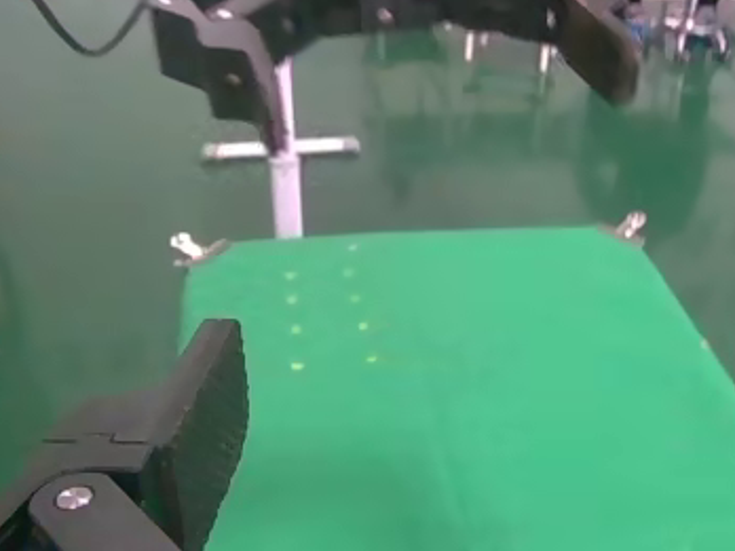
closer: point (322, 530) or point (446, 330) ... point (322, 530)
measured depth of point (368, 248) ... 1.28 metres
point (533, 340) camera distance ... 1.07 metres
